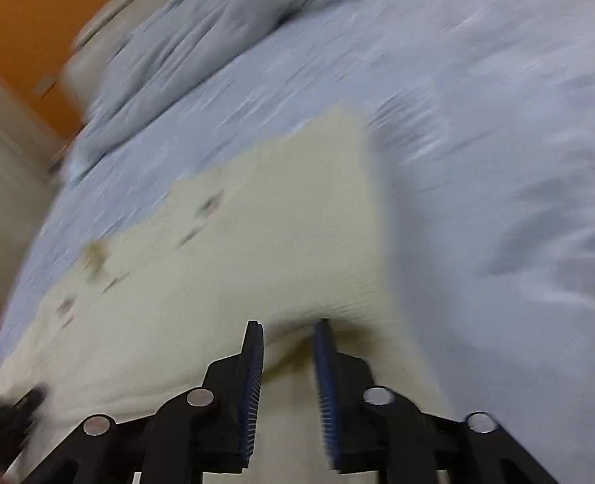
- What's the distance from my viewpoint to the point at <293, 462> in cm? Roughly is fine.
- Approximately 13 centimeters.
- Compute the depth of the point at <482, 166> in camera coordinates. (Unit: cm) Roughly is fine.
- 18 centimeters or so.
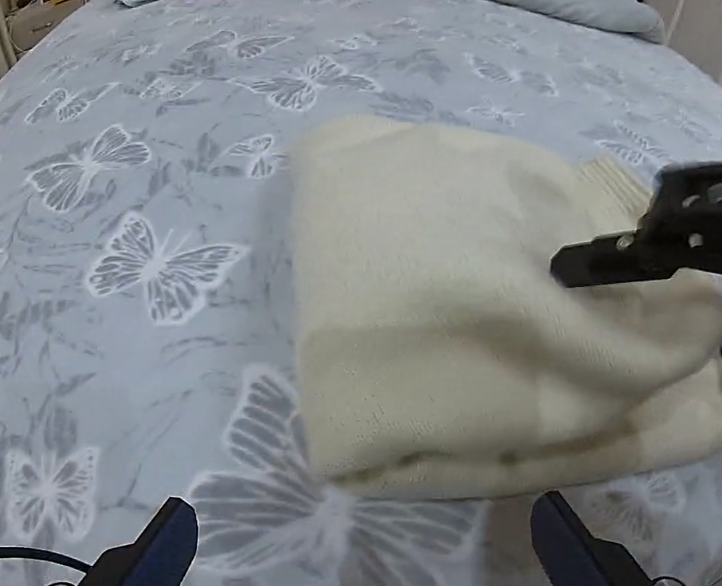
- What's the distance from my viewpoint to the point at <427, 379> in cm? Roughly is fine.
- Approximately 18 centimeters.
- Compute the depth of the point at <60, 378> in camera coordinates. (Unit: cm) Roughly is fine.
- 23 centimeters or so.
